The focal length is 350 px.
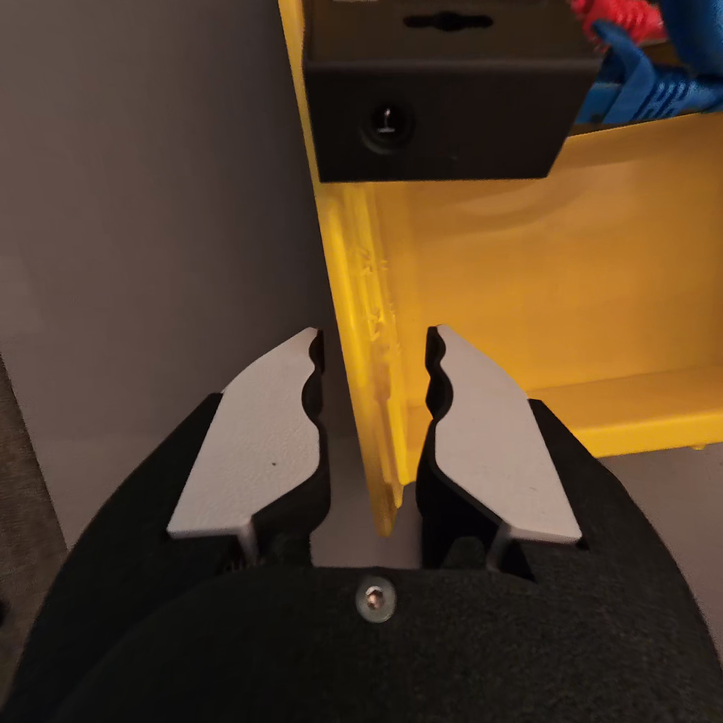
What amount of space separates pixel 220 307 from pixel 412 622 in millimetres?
194

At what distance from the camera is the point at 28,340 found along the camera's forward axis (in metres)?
0.22

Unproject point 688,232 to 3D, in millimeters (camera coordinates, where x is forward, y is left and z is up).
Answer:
(172, -173, 68)

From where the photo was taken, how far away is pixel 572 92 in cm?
6.1

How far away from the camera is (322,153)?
0.07 meters

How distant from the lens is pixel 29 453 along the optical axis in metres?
1.14

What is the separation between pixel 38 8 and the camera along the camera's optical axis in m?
0.18

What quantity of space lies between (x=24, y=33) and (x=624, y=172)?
313mm

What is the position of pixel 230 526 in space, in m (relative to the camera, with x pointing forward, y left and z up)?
(0.064, 0.023, -0.029)

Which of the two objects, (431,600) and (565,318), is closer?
(431,600)

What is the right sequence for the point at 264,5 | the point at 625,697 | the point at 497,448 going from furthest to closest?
the point at 264,5 → the point at 497,448 → the point at 625,697

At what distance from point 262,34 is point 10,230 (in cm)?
17.6

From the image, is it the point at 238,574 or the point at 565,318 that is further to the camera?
the point at 565,318

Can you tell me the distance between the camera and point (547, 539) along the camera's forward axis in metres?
0.06

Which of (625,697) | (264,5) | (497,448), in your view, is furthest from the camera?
(264,5)

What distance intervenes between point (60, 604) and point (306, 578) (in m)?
0.04

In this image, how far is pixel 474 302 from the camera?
0.19 meters

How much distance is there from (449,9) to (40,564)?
5.748 ft

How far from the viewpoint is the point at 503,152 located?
72 mm

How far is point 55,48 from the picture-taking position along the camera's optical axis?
0.18m

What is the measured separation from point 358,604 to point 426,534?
19.1 centimetres

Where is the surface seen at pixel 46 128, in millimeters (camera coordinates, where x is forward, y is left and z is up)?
(193, 166, 124)

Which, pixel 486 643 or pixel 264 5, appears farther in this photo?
pixel 264 5
